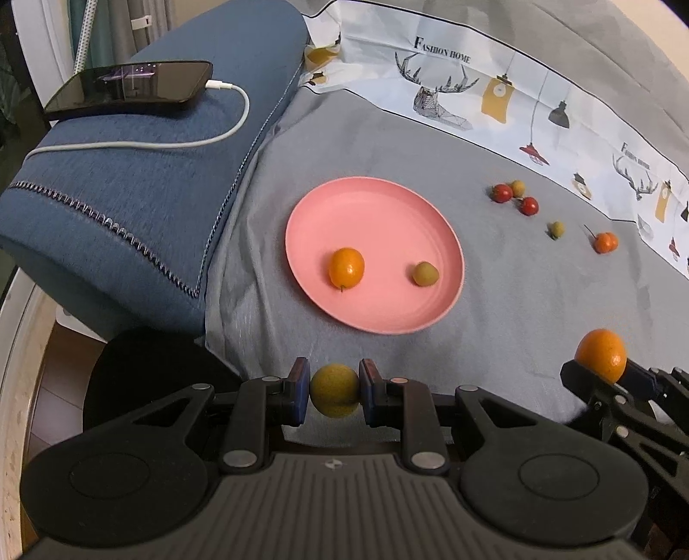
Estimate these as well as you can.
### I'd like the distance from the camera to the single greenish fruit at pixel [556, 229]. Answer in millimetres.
About 428 millimetres.

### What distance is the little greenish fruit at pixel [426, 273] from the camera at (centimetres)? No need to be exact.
About 33 centimetres.

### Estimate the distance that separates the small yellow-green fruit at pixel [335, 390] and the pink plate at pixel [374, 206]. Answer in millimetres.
About 290 millimetres.

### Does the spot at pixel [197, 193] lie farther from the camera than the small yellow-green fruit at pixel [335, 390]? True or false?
True.

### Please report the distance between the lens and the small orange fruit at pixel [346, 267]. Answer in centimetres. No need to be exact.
About 31 centimetres.

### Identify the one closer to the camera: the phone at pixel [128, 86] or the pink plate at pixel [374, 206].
The phone.

